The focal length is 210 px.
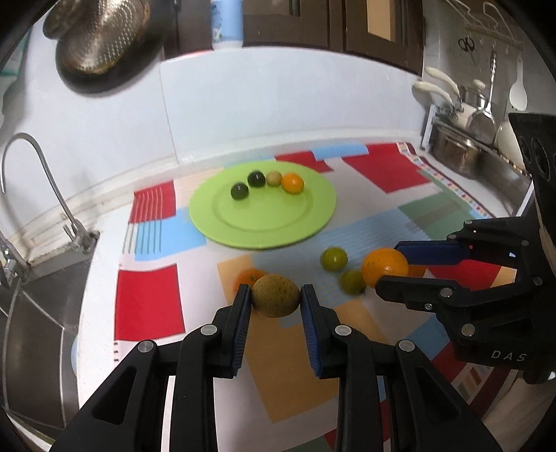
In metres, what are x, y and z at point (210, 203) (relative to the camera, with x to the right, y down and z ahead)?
(-0.102, -0.035, 0.313)

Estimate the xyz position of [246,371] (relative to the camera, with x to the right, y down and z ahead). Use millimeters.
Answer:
(-27, 125, 152)

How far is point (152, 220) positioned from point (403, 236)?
15.10 inches

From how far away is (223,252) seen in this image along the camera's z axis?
255 mm

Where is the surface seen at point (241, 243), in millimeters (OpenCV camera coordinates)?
(-41, 20, 243)

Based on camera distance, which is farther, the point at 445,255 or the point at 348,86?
the point at 348,86

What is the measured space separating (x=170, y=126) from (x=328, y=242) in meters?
0.33

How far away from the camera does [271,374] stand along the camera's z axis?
5.89 inches

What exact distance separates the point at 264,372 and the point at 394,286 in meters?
0.13

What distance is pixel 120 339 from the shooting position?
14.9cm

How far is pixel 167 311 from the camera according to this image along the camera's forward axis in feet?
0.63

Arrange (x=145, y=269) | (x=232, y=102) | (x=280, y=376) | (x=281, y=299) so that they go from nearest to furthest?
(x=281, y=299) → (x=280, y=376) → (x=145, y=269) → (x=232, y=102)

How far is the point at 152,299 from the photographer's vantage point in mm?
199

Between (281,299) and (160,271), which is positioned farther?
(160,271)

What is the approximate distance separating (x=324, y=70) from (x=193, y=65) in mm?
255

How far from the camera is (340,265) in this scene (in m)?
0.22

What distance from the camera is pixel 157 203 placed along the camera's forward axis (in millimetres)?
334

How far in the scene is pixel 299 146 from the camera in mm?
434

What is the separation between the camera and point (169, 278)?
224 mm

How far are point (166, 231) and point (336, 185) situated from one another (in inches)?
11.55

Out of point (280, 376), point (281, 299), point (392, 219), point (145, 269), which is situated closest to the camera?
point (281, 299)

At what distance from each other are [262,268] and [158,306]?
12.6 cm

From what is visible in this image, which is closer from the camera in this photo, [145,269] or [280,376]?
[280,376]
